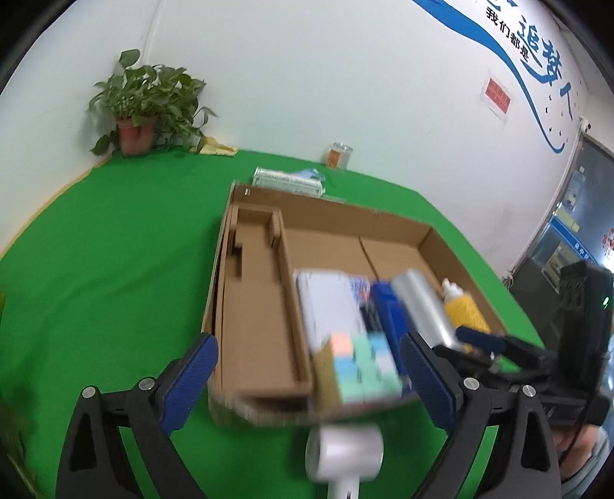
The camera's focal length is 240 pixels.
closer to camera: pixel (x=436, y=308) or pixel (x=456, y=239)?

Pixel (x=436, y=308)

Which is further into the scene, pixel (x=492, y=299) or pixel (x=229, y=99)?

Pixel (x=229, y=99)

Compare pixel (x=139, y=185) with pixel (x=346, y=321): which one is closer to the camera?

Pixel (x=346, y=321)

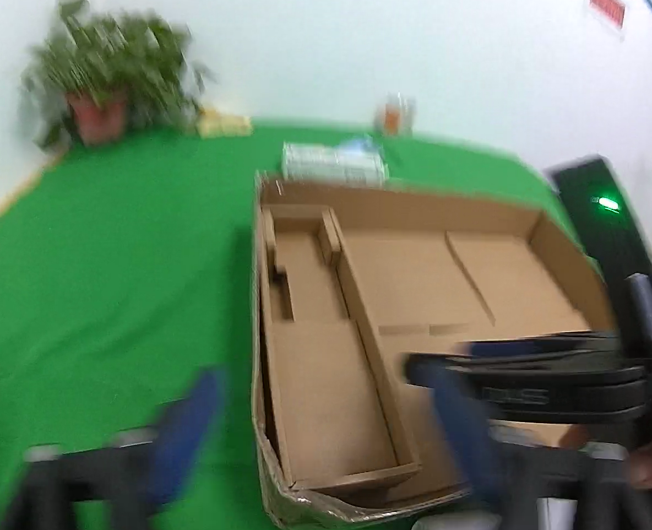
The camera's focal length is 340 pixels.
closer to camera: pixel (x=190, y=154) or pixel (x=374, y=339)?

Pixel (x=374, y=339)

Which is further into the scene, pixel (x=79, y=471) or pixel (x=238, y=130)?

Pixel (x=238, y=130)

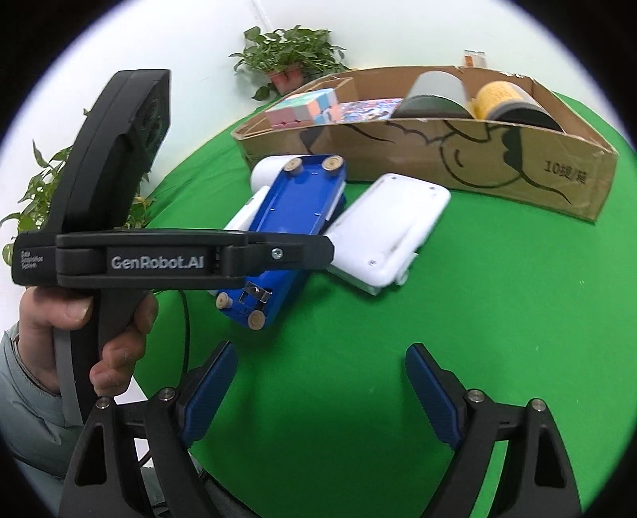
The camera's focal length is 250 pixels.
closer to camera: pixel (x=432, y=449) or pixel (x=364, y=317)?

Pixel (x=432, y=449)

Which is further into the scene, pixel (x=392, y=104) or pixel (x=454, y=124)?

Pixel (x=392, y=104)

